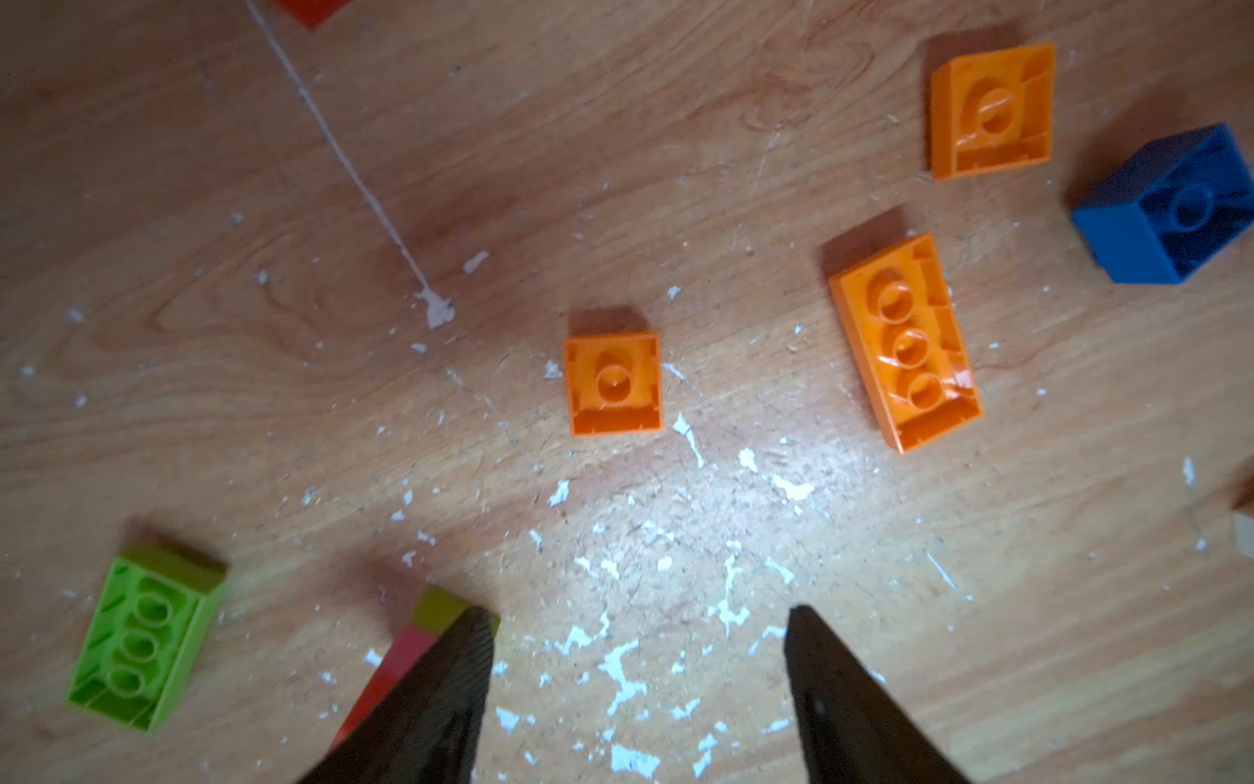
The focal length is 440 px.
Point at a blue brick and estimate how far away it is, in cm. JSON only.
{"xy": [1143, 216], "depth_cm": 13.6}
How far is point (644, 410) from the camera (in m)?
0.15
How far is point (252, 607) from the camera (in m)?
0.17
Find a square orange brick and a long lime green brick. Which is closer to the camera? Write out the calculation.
Square orange brick: at (990, 91), depth ~ 13.3 cm
Long lime green brick: at (159, 600), depth ~ 15.6 cm
Comparison: 13.3 < 15.6
Closer to the camera: square orange brick
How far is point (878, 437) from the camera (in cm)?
16.7
